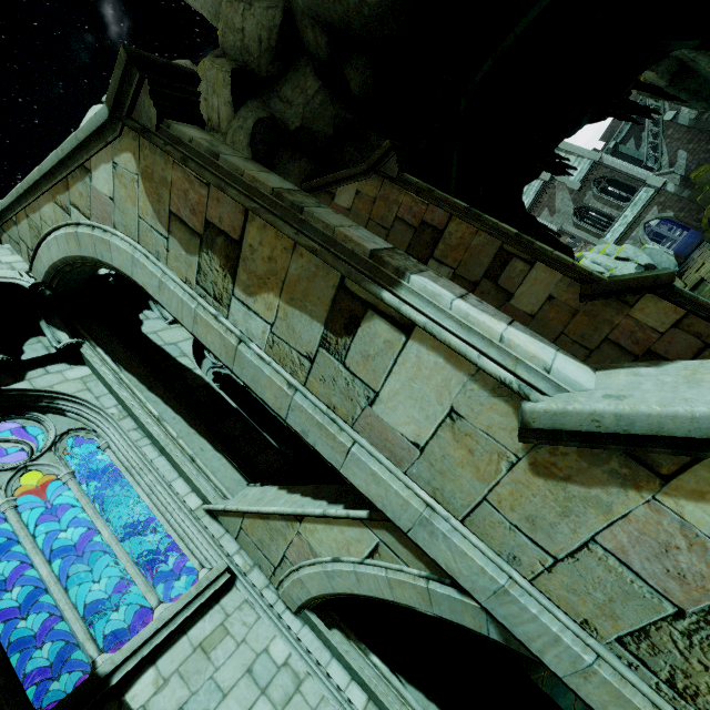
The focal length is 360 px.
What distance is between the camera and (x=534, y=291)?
758 cm

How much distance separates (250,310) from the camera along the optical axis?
13.2ft

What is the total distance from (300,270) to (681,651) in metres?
4.14

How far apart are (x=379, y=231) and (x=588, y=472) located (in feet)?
25.9

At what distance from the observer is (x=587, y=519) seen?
258 centimetres

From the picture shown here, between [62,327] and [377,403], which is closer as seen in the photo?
[377,403]

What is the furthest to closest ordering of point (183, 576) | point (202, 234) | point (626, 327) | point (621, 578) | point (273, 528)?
point (183, 576) → point (626, 327) → point (273, 528) → point (202, 234) → point (621, 578)

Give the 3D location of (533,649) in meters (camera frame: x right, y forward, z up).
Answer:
(1.55, 3.09, -2.56)

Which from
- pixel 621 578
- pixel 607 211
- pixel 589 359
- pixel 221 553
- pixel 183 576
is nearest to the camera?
pixel 621 578

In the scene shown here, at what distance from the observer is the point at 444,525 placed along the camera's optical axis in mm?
3281

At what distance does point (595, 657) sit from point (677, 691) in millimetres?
496

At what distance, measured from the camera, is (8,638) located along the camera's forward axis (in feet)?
16.1

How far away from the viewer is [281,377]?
158 inches

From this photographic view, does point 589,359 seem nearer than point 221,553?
No

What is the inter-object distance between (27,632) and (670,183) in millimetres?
50354

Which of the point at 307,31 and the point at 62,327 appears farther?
the point at 307,31

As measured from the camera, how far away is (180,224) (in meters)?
4.30

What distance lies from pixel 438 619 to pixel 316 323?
17.4 feet

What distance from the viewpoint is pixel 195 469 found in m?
6.53

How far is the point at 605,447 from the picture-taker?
231 cm

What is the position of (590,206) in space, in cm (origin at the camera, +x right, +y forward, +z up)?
(2604, 3922, 1636)

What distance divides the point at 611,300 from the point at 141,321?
10.7m

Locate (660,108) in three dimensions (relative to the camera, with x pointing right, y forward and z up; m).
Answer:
(29.78, 34.59, 24.05)
